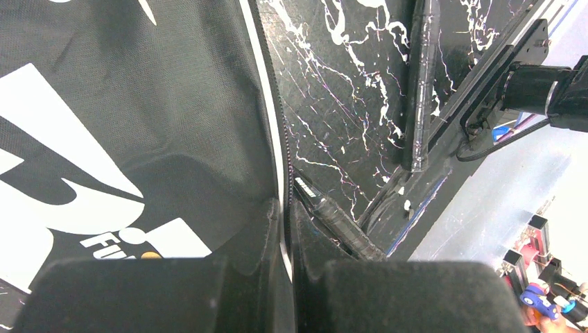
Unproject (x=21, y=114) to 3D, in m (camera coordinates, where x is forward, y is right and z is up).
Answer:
(0.165, -0.148, 0.031)

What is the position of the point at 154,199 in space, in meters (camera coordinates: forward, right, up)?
(0.219, -0.098, -0.022)

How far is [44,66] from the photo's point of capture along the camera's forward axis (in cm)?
16.4

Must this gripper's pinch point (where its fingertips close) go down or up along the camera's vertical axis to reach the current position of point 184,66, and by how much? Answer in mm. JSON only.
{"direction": "up", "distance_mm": 86}

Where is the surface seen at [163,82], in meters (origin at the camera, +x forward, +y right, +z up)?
(0.196, -0.082, 0.057)

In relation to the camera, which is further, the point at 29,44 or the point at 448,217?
the point at 448,217

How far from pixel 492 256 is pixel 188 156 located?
0.72 meters

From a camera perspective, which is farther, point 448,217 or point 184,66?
point 448,217

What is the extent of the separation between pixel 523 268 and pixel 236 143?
861 millimetres

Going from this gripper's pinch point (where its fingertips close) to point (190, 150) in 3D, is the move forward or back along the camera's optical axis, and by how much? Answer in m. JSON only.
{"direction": "forward", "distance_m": 0.066}

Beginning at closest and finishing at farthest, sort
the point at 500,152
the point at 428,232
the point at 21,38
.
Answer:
the point at 21,38, the point at 428,232, the point at 500,152

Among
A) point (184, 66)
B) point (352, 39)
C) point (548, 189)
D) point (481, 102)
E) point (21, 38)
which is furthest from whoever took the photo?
point (548, 189)

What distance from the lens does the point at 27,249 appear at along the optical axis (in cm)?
18.9

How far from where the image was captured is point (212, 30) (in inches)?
7.69

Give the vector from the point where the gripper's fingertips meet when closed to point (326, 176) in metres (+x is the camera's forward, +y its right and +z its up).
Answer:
(0.154, 0.040, 0.011)

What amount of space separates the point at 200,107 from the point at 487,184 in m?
0.51

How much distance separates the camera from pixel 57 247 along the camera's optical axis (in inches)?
7.78

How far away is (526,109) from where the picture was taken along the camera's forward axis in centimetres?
40.3

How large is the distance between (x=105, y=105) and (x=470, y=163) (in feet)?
1.56

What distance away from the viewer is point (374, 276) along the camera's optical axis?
0.106 ft

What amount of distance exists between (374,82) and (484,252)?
532mm

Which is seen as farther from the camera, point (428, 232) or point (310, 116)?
point (428, 232)

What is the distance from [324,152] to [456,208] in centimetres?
31.3

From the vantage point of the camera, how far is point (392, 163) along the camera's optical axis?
0.35m

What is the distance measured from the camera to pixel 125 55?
0.596 ft

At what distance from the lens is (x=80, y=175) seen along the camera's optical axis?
0.19 m

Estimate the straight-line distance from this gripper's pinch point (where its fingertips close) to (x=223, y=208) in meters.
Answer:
0.10
